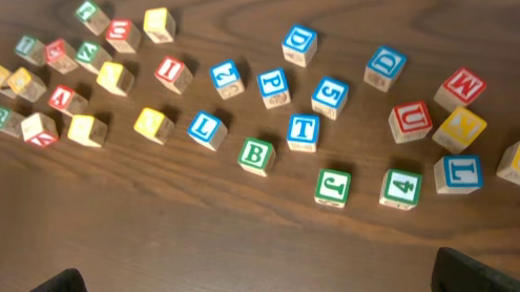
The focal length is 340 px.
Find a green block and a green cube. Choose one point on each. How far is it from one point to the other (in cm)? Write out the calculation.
Green block: at (88, 7), depth ≈ 47.0 cm
Green cube: at (331, 193), depth ≈ 33.0 cm
Difference in the image plane ≈ 38.9 cm
Depth difference = 47.0 - 33.0 = 14.0 cm
Total distance = √(difference in the image plane² + depth difference²) = √(38.9² + 14.0²) = 41.3 cm
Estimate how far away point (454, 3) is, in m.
0.389
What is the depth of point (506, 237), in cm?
31.3
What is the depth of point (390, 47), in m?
0.391
